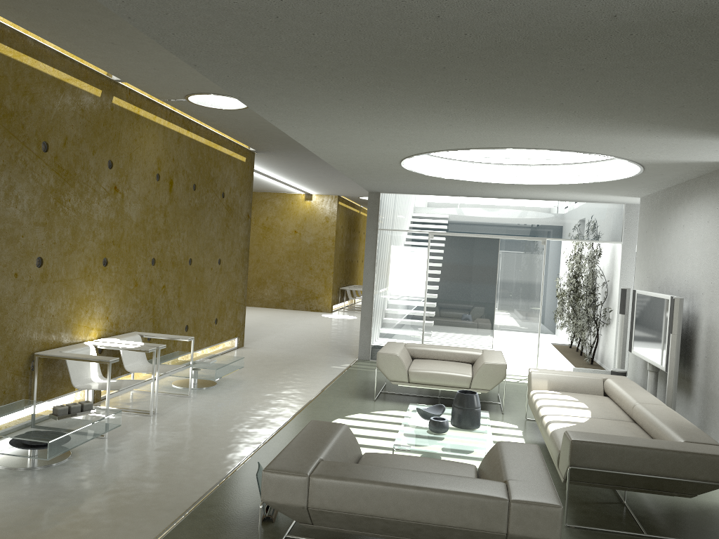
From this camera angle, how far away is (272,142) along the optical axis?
9.45m

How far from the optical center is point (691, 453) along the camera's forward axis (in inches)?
155

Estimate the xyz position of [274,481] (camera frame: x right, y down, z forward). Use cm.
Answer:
(-43, 107, 314)

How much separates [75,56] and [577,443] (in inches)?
210

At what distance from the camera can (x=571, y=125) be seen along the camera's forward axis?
4.43m

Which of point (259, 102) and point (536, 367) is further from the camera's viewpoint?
point (536, 367)

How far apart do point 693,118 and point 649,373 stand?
3741 mm

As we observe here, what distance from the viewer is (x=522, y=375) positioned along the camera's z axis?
31.3ft

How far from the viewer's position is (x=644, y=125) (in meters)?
4.31

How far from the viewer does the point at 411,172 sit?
744 cm

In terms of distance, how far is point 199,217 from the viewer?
8553 millimetres

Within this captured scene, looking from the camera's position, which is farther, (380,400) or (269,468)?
(380,400)

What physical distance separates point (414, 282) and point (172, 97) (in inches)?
184

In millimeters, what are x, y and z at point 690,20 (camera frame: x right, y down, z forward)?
(1314, -991, 2471)

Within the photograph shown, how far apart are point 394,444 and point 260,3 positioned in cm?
351

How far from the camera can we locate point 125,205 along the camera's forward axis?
6689mm

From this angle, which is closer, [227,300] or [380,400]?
[380,400]

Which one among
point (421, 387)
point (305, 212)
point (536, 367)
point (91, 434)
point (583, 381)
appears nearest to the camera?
point (91, 434)

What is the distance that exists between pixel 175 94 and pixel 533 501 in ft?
18.4

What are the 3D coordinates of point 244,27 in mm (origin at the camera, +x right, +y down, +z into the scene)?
(-527, -1114, 2861)

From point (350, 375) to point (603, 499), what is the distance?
14.9 ft

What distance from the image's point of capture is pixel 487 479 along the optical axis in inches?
126

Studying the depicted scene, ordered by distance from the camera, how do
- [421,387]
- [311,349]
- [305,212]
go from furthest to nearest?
[305,212] > [311,349] > [421,387]
